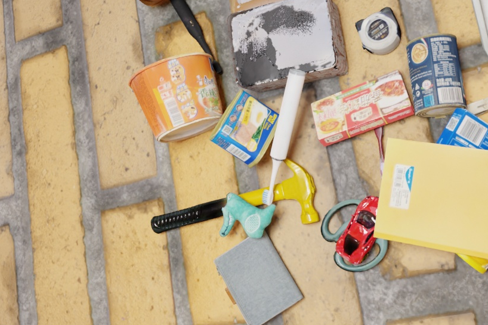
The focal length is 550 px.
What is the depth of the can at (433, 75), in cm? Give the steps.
Edges: (429, 35), (441, 117)
True span across the view ≈ 12.4 cm
Span in pixels = √((441 - 429)² + (117 - 35)²) = 83 px
Distance from the camera = focal length · true span / span in pixels = 550 · 12.4 / 83 = 82.2 cm
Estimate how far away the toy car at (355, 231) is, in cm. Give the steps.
Edges: (378, 197), (343, 258)
True span across the view ≈ 10.4 cm
Span in pixels = √((378 - 343)² + (258 - 197)²) = 70 px
Distance from the camera = focal length · true span / span in pixels = 550 · 10.4 / 70 = 81.7 cm
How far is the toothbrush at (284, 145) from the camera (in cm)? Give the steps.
Edges: (298, 69), (267, 204)
True span across the view ≈ 21.8 cm
Span in pixels = √((298 - 267)² + (204 - 69)²) = 139 px
Distance from the camera = focal length · true span / span in pixels = 550 · 21.8 / 139 = 86.3 cm
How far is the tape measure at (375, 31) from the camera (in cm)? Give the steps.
Edges: (361, 43), (398, 24)
True span across the view ≈ 6.7 cm
Span in pixels = √((398 - 361)² + (43 - 24)²) = 42 px
Distance from the camera = focal length · true span / span in pixels = 550 · 6.7 / 42 = 87.7 cm
